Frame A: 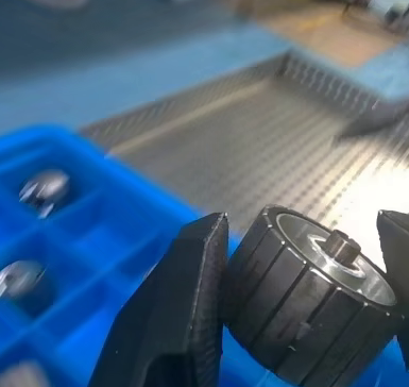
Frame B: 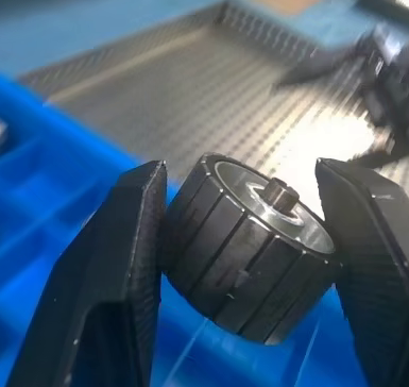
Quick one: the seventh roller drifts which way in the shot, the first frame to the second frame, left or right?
left
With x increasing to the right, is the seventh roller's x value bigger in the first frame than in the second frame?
yes
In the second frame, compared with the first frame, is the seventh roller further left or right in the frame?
left
